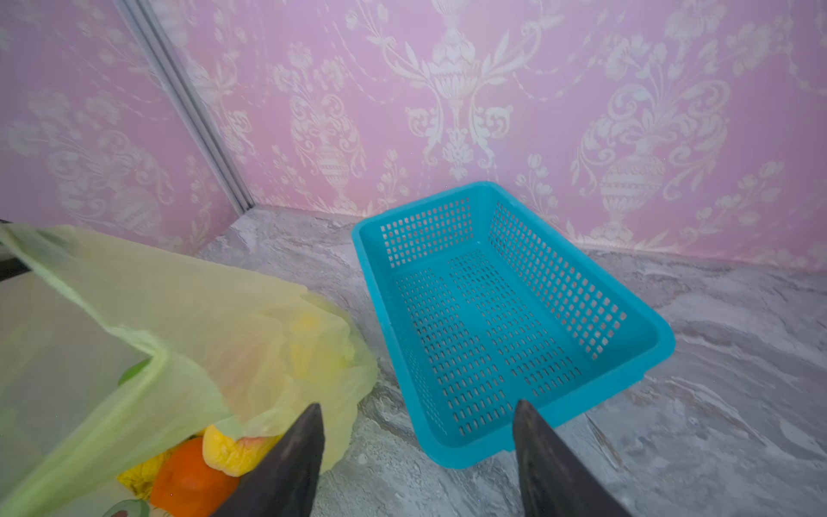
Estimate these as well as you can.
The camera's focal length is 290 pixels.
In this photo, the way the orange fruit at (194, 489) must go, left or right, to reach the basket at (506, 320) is right.
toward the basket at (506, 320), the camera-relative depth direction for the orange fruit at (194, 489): farther
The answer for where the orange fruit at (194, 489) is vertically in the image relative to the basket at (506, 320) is down.
